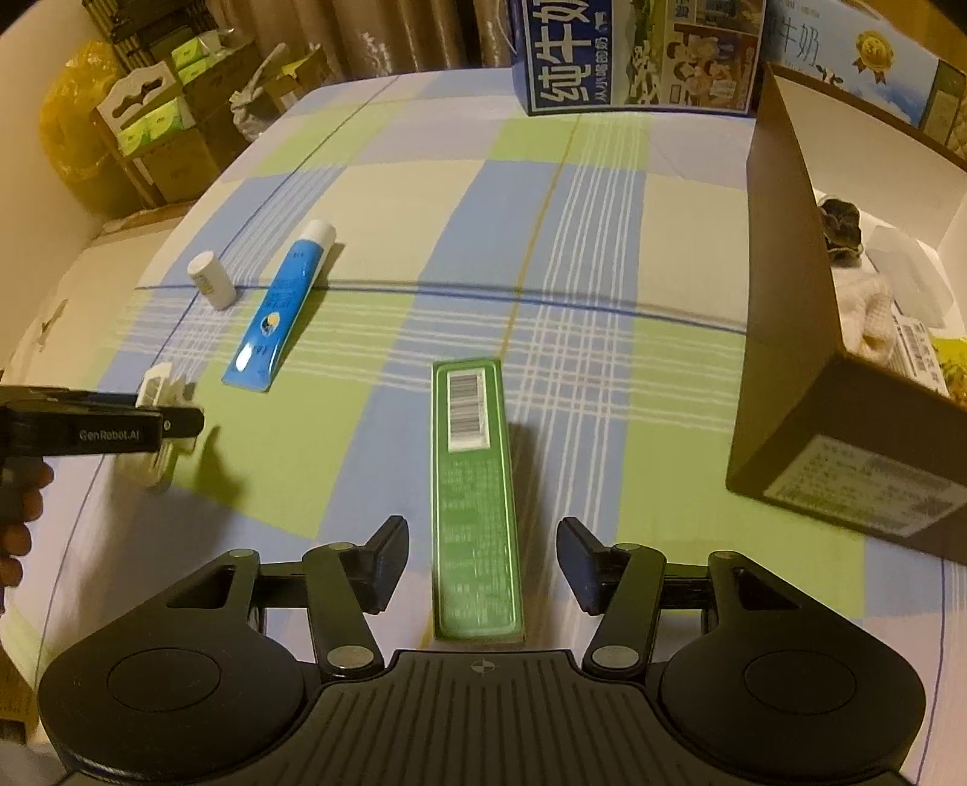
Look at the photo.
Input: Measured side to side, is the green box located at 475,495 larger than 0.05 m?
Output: No
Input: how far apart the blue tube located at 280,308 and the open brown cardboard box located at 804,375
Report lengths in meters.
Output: Close to 0.310 m.
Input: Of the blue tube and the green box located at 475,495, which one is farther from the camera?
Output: The blue tube, by depth.
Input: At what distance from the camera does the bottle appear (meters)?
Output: 0.302 m or so.
